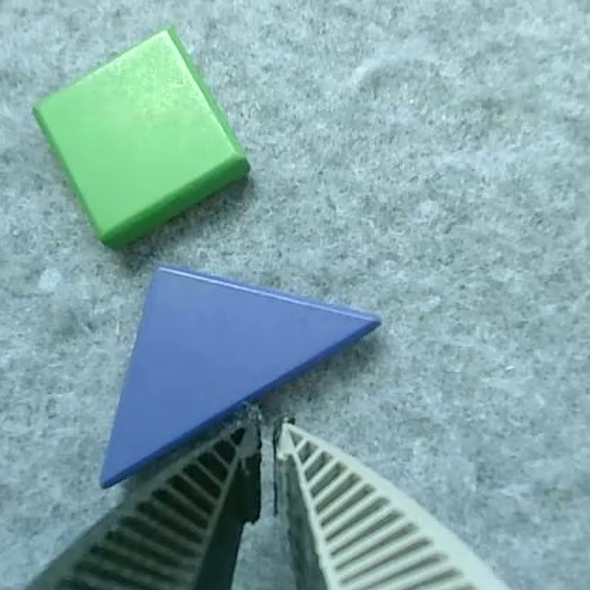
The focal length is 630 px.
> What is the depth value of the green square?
13.4 centimeters
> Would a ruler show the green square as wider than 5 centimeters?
nope
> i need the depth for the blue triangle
12.7 centimeters
